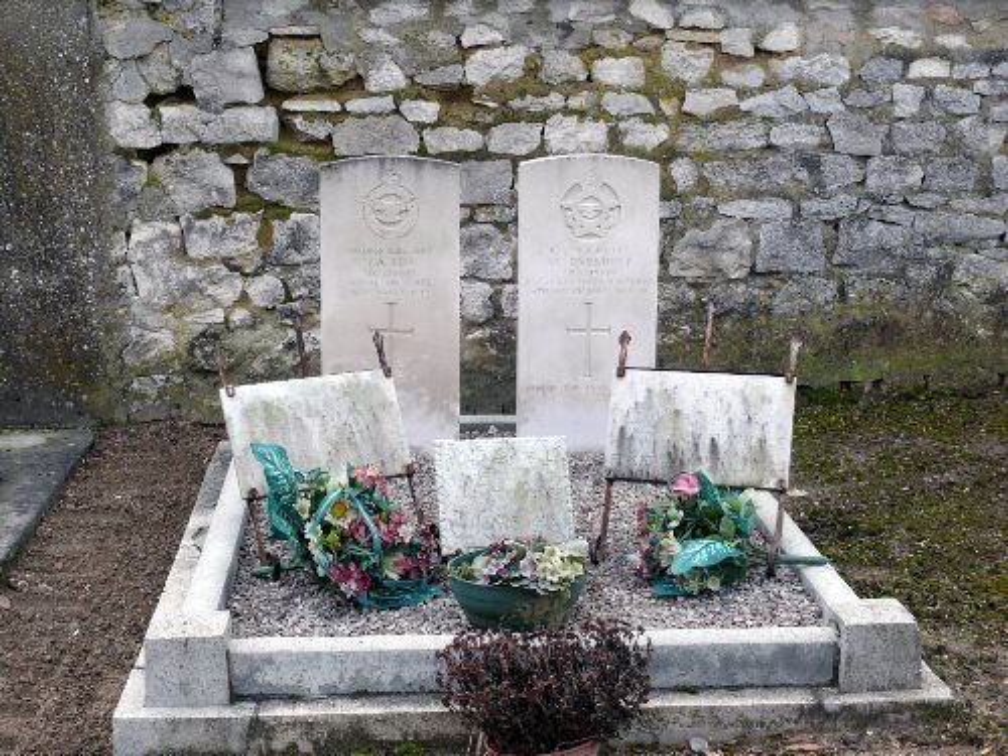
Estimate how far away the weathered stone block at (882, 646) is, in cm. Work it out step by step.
Edge pixels: (877, 598), (877, 691)
Real span ≈ 27.5 cm
Span in pixels = 691 − 598 = 93 px
Focal length ≈ 1420 px
Depth = focal length × real span ÷ span in pixels = 1420 × 27.5 ÷ 93 = 419.9 cm
